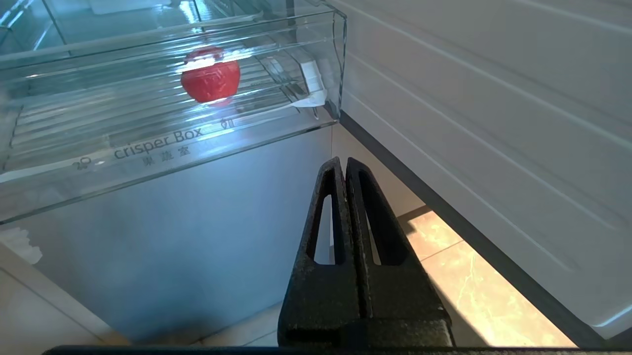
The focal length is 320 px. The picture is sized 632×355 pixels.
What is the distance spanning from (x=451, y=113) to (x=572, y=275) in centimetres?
15.5

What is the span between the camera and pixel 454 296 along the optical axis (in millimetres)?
1136

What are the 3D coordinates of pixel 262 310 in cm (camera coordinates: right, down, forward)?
(-18.0, 45.4, 109.7)

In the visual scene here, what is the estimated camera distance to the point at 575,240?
0.723 ft

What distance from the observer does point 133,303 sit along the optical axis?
77.3 cm

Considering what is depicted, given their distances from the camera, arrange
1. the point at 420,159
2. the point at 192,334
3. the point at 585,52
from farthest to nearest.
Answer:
the point at 192,334, the point at 420,159, the point at 585,52

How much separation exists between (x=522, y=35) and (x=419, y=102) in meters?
0.116

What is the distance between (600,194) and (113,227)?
69.5cm

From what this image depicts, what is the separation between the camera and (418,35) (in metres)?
0.280

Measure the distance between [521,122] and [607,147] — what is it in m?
0.052

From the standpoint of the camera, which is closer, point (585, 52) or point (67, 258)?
point (585, 52)

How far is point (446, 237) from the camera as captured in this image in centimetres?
131.9

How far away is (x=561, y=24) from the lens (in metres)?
0.180

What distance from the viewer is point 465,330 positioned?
105.1 cm

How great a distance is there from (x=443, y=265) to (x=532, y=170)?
1.108 meters

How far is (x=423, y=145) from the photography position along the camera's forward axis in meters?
0.331

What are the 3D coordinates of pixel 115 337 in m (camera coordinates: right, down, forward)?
(-0.600, 0.478, 0.952)

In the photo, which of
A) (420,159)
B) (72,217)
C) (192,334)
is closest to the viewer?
(420,159)

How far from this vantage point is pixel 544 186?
0.741ft

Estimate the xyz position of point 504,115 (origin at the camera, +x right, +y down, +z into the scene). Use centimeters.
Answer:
(14.0, -4.7, 23.3)

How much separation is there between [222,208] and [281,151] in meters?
0.182

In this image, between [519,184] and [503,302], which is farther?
[503,302]

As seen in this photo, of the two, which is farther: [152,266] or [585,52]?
[152,266]
